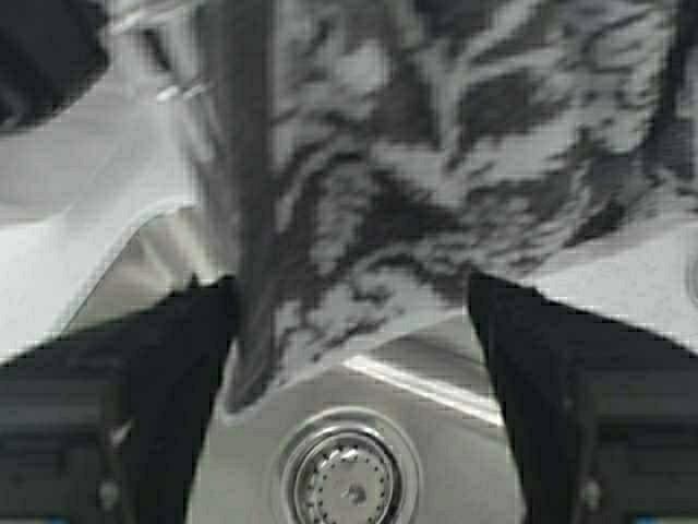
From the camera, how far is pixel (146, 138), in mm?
472 millimeters
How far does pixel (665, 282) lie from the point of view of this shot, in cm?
35.4 centimeters
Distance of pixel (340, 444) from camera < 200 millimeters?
nope
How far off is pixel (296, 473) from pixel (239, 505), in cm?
4.3 centimeters
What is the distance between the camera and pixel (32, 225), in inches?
17.7 inches
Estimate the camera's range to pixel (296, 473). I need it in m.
0.464 meters
